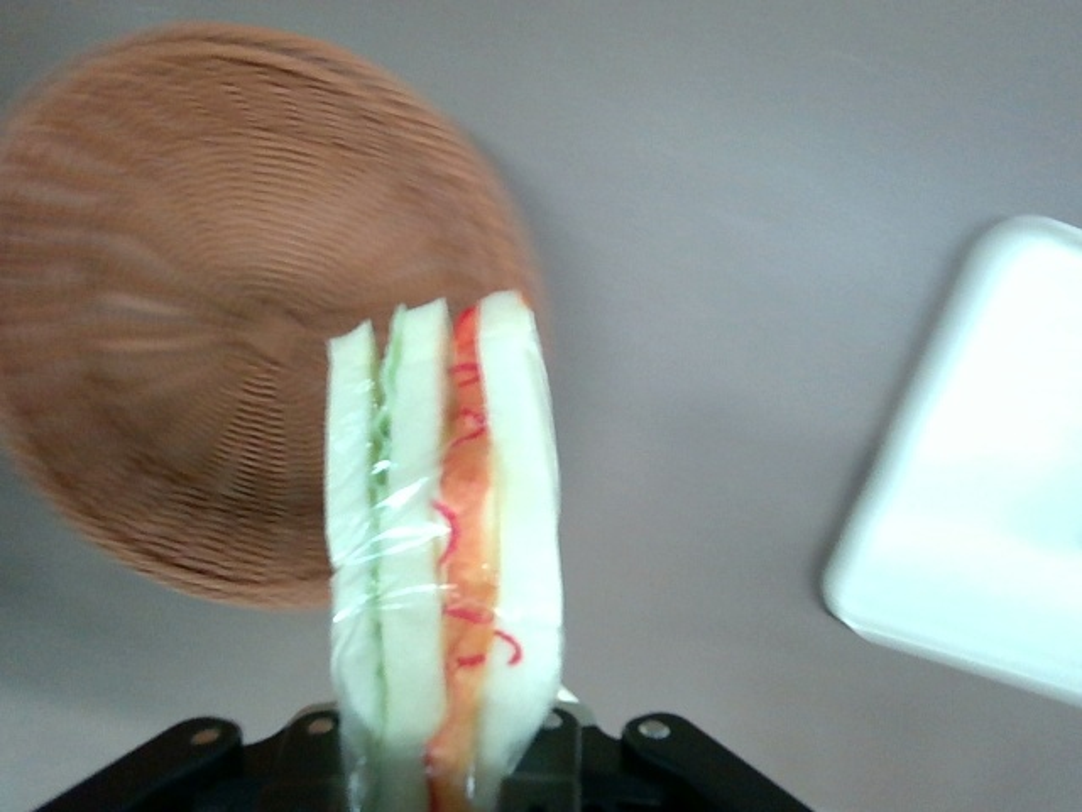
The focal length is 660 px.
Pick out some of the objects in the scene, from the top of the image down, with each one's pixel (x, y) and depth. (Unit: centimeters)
brown wicker basket: [190, 215], 36.0 cm
white plastic tray: [961, 545], 41.2 cm

